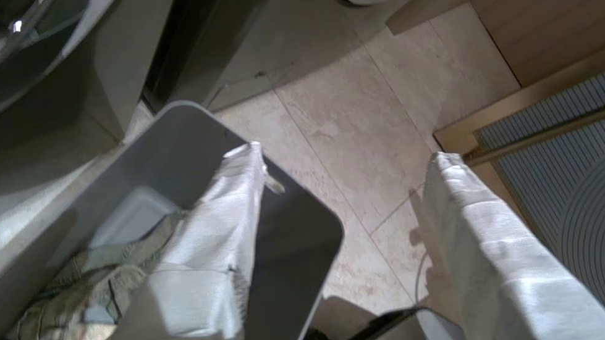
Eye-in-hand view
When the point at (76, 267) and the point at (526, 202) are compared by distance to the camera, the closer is the point at (76, 267).
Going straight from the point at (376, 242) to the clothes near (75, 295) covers 59.3 centimetres.
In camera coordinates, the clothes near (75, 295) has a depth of 52.0 centimetres.
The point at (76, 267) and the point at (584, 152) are 100.6 centimetres apart.
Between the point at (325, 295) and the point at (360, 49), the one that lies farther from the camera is the point at (360, 49).
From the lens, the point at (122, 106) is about 52.3 centimetres away.
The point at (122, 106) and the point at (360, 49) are 70.0 centimetres apart.
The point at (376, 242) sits 89.4 centimetres from the camera.
